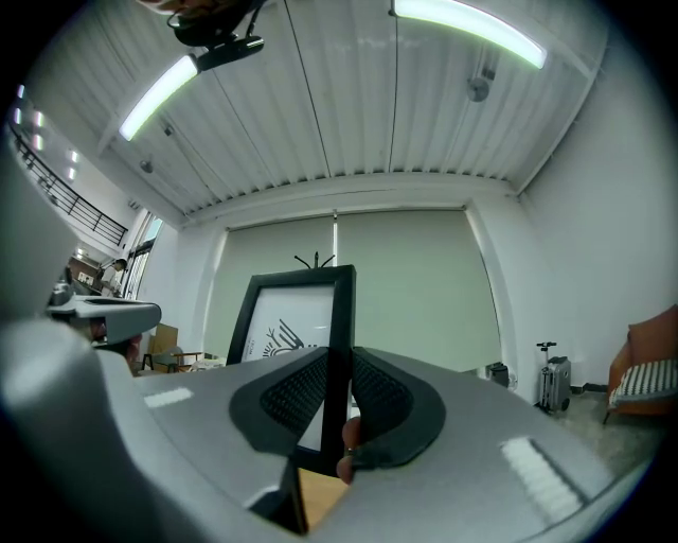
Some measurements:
### Estimate how far from the lens the spot at (433, 211) is. No need to be exact. Say it as you would aloud.
one hundred seventy-four centimetres

### Depth of the spot at (428, 171) from the viewer? No need to be exact. Say it as you would aloud.
one hundred fifty-nine centimetres

### Could you estimate how far the spot at (398, 264) is from the camera? No need to be exact. Say it as you would aloud.
one hundred fifty-eight centimetres

### Let me know the depth of the spot at (399, 344). No need to be exact. Say it as you would aloud.
one hundred thirty-two centimetres

